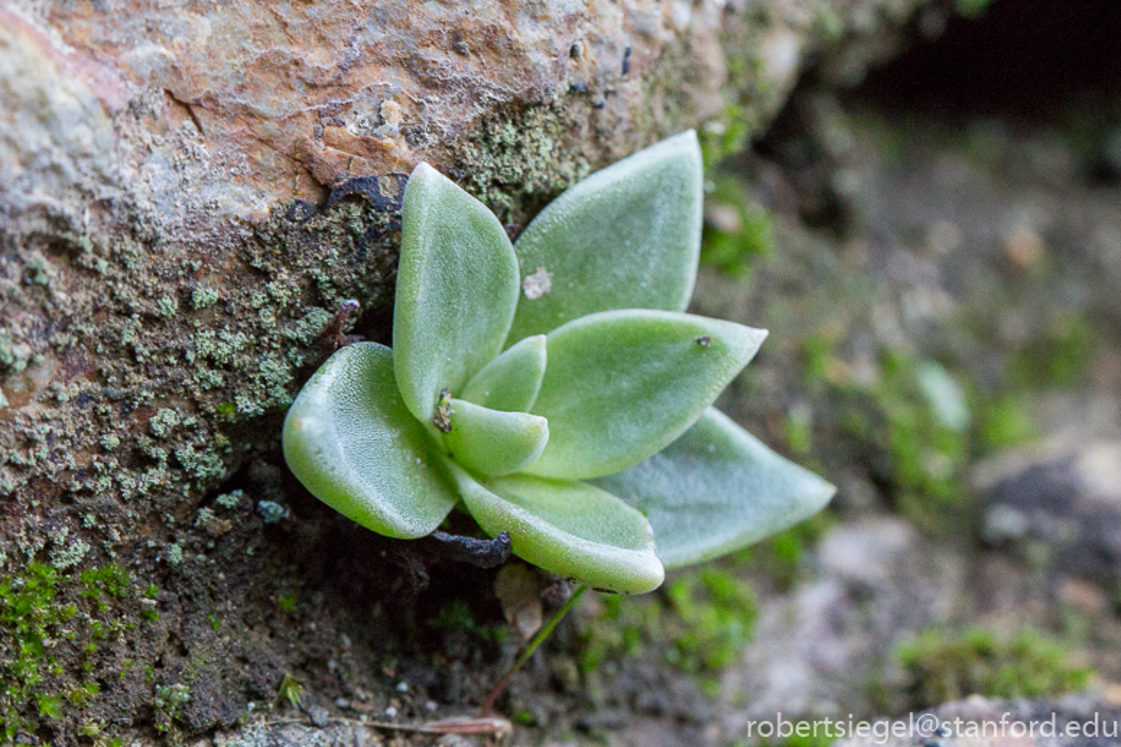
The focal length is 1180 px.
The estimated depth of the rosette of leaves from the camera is 5 inches.
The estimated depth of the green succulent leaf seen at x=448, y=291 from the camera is 5 inches.
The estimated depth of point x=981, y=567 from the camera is 8 inches.
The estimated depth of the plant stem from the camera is 5 inches.
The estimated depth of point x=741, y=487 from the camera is 5 inches.
